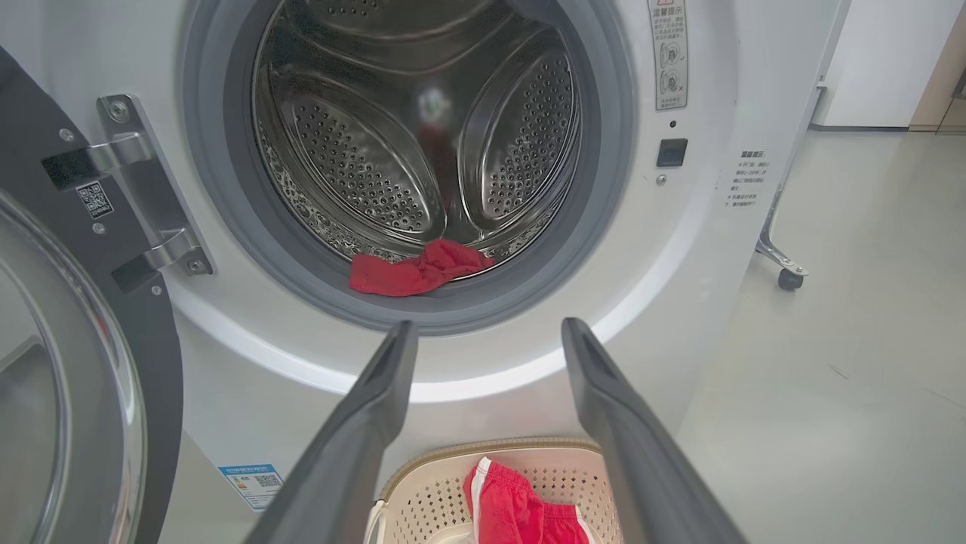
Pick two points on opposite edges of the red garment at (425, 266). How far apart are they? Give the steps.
True span ≈ 12.7 cm
Edges: (350, 281), (484, 256)
Apparent span = √((484 − 350)² + (281 − 256)²) = 136 px
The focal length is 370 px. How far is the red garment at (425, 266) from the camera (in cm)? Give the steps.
Distance = focal length × true span / apparent span = 370 × 12.7 / 136 = 34.6 cm
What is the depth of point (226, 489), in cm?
44.6
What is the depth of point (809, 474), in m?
0.630
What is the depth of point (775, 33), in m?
0.236
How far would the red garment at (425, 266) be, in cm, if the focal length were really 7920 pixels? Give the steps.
Distance = focal length × true span / apparent span = 7920 × 12.7 / 136 = 739.6 cm
